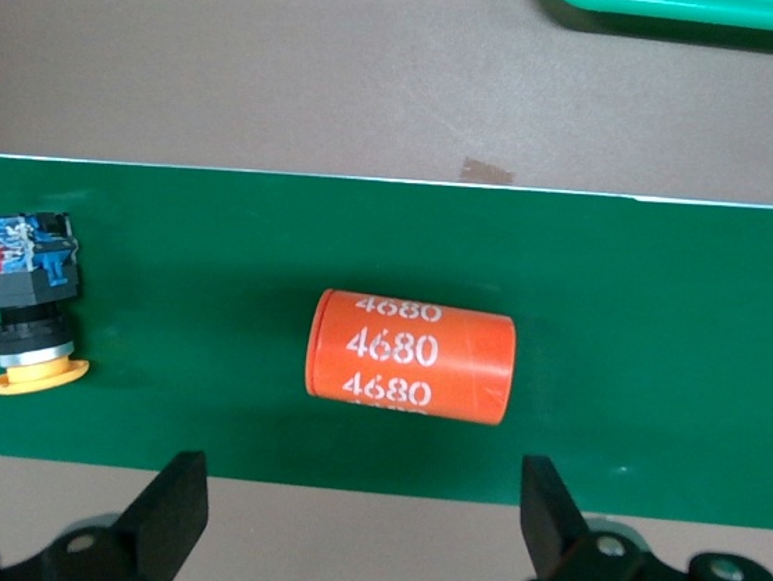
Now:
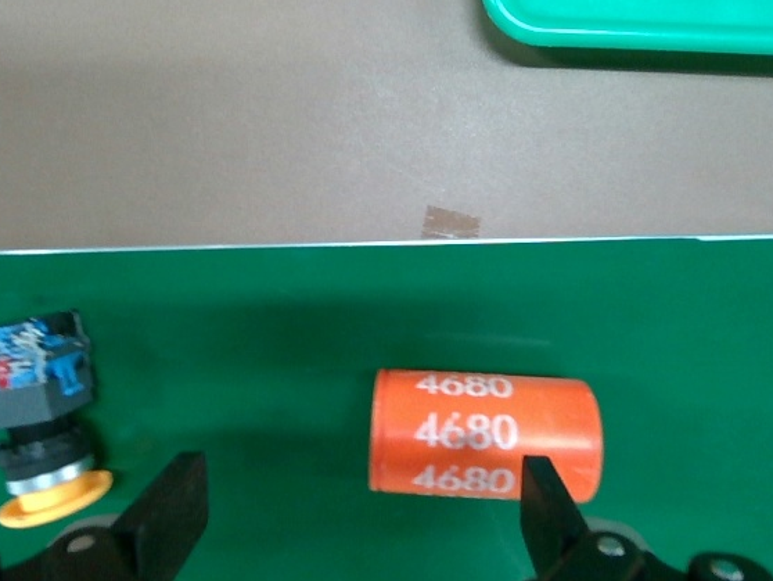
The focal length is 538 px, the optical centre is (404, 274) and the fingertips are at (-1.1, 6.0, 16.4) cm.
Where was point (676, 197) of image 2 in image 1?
[705, 170]
